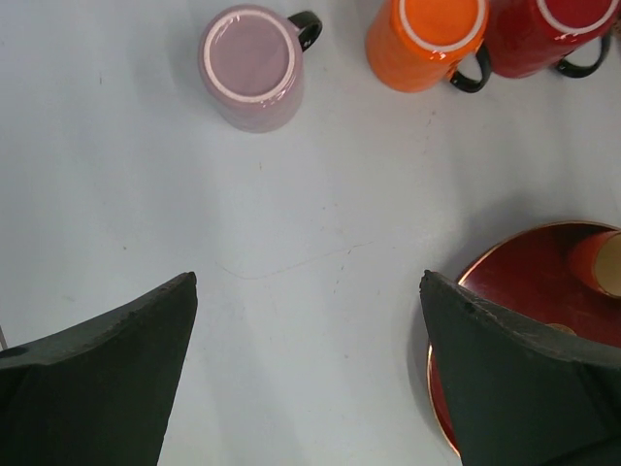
Operator: From the camera's view, does the orange mug at x=596, y=256 sit left or right of the gripper?
Robot: Right
Operator: relative to the black handle at x=307, y=21, is the orange mug at x=596, y=256 down or up in the photo
Robot: Down
Operator: The black handle at x=307, y=21 stays where it is. Does the orange mug at x=596, y=256 need to be moved left or right to reach it?
Robot: Left
